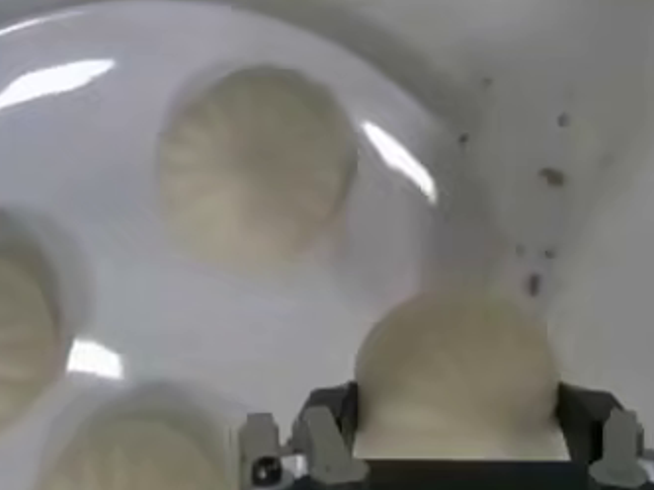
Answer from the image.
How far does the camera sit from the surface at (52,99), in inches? 12.1 in
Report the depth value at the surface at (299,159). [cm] 32.4 cm
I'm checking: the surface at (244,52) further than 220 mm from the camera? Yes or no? Yes
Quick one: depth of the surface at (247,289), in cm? 33.5 cm
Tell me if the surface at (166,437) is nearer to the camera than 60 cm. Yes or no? Yes
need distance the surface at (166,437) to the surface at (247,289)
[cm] 8.2 cm
